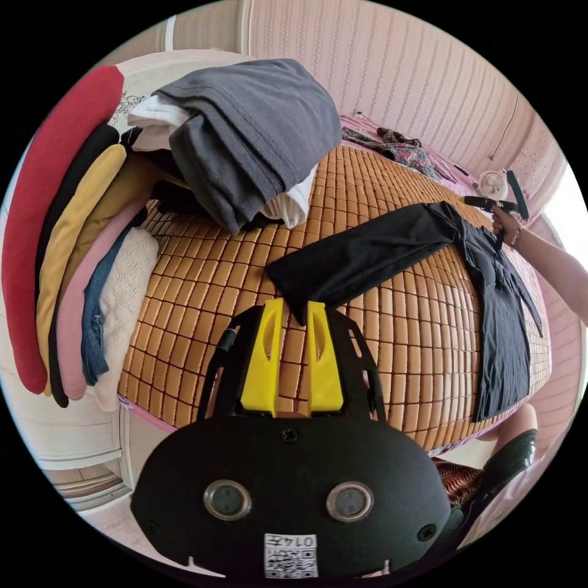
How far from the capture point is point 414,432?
0.619ft

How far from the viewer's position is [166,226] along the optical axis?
30.8 centimetres

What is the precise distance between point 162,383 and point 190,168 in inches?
10.97

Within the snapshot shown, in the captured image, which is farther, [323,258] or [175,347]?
[323,258]

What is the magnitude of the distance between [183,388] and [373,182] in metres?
0.68

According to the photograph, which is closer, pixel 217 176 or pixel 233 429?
pixel 233 429

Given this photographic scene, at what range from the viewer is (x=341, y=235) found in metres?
0.31

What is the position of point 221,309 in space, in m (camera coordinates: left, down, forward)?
(0.114, 0.012, 0.247)

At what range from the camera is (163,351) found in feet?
0.69

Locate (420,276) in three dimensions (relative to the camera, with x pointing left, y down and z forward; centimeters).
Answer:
(-25.9, -5.1, 30.3)

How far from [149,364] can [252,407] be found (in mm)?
262

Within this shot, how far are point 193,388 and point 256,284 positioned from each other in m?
0.18

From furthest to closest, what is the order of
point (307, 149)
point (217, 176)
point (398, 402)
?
point (398, 402), point (307, 149), point (217, 176)

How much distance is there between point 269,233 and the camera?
1.018 ft

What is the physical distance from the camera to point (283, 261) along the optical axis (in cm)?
28.3

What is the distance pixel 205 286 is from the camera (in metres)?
0.26

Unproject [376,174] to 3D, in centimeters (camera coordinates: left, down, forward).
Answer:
(-28.0, -44.1, 46.8)

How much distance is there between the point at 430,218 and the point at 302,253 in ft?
1.41

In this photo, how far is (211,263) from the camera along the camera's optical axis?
10.88 inches

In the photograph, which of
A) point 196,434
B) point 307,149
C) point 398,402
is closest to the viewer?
point 196,434

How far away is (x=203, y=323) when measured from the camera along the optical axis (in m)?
0.24

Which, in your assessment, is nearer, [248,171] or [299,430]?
[299,430]

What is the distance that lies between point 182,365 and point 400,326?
0.35 meters
